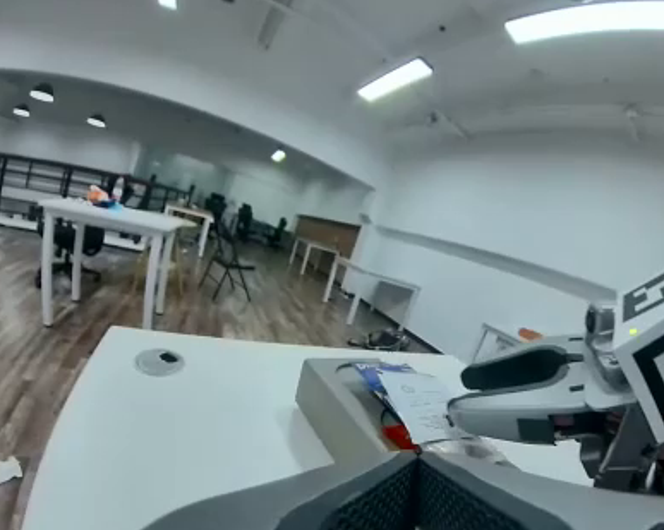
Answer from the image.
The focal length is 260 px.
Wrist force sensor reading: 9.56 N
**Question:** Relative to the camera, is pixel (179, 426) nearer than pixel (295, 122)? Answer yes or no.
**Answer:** Yes

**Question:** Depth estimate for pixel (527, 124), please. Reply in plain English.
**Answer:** About 2.40 meters.

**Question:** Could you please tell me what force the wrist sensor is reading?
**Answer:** The wrist force sensor is reading 9.56 N.

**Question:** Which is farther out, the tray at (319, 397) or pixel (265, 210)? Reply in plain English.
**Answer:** It's pixel (265, 210).

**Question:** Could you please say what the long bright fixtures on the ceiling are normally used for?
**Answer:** Lighting the room

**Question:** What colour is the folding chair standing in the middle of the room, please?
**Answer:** Black

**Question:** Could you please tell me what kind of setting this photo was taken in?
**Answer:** An indoor office or workshop space

